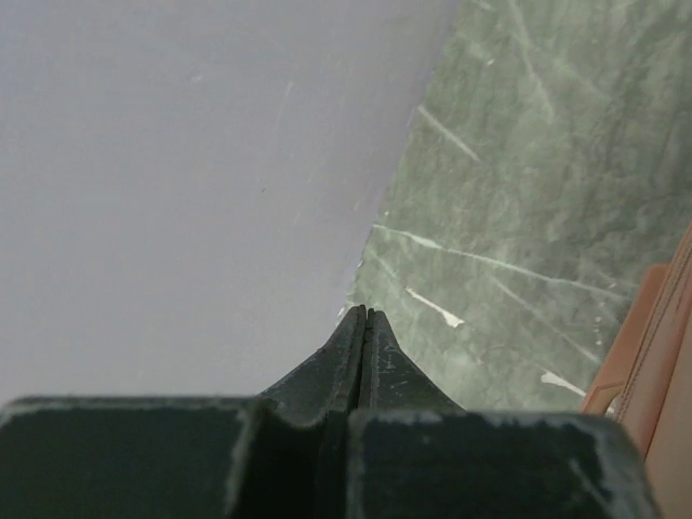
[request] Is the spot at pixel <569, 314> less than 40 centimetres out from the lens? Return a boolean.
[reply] True
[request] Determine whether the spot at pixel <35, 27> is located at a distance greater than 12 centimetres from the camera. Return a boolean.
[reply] True
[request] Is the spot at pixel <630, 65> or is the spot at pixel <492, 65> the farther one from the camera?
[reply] The spot at pixel <492, 65> is deeper.
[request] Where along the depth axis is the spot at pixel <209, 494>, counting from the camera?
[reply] Close to 3.1 centimetres.
